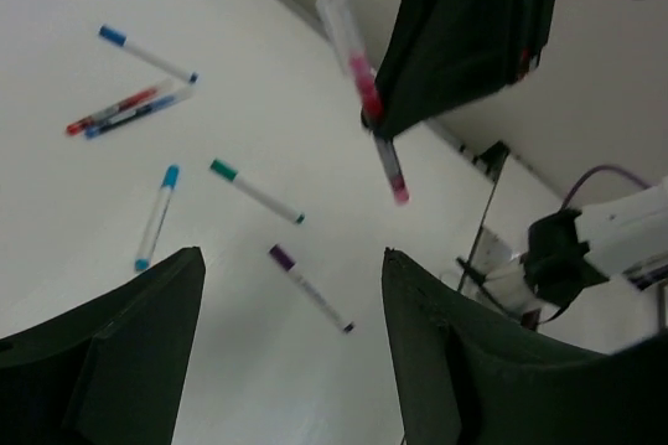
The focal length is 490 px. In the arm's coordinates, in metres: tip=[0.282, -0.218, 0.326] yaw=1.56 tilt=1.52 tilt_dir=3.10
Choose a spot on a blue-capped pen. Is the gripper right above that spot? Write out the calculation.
Blue-capped pen: pixel (122, 119)
Spot straight below the gripper: (136, 443)
Gap right in the picture: about -0.078 m
Gap up in the picture: about 0.307 m
Picture right, in the arm's axes = (cos(yaw), sin(yaw)) = (cos(1.56), sin(1.56)) = (0.011, 1.000)
Picture up, in the arm's axes = (-sin(yaw), cos(yaw)) = (-1.000, 0.011)
Move = gap right * picture right + gap up * picture up = -0.078 * (0.011, 1.000) + 0.307 * (-1.000, 0.011) = (-0.308, -0.075) m
Target = tip + move = (0.282, -0.218) + (-0.308, -0.075) = (-0.026, -0.293) m
Distance to move = sqrt((-0.308)^2 + (-0.075)^2) = 0.317 m
Lined up (within 0.02 m)? 0.317 >= 0.02, so no
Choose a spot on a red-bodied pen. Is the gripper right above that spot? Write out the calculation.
Red-bodied pen: pixel (88, 122)
Spot straight below the gripper: (136, 443)
Gap right in the picture: about -0.108 m
Gap up in the picture: about 0.292 m
Picture right, in the arm's axes = (cos(yaw), sin(yaw)) = (cos(1.56), sin(1.56)) = (0.011, 1.000)
Picture up, in the arm's axes = (-sin(yaw), cos(yaw)) = (-1.000, 0.011)
Move = gap right * picture right + gap up * picture up = -0.108 * (0.011, 1.000) + 0.292 * (-1.000, 0.011) = (-0.293, -0.105) m
Target = tip + move = (0.282, -0.218) + (-0.293, -0.105) = (-0.011, -0.323) m
Distance to move = sqrt((-0.293)^2 + (-0.105)^2) = 0.311 m
Lined up (within 0.02 m)? 0.311 >= 0.02, so no
